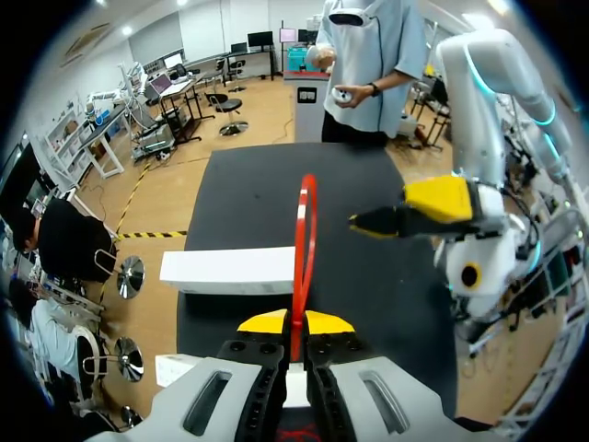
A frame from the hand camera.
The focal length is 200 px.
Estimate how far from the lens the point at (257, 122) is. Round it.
2.21 metres

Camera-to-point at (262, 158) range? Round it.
0.64 metres

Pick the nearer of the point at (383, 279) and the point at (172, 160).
the point at (383, 279)

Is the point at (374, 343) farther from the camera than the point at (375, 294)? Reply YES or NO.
NO

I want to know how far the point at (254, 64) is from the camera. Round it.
3.22 metres

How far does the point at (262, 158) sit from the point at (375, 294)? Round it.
0.54 metres

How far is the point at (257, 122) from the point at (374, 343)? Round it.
2.55 metres

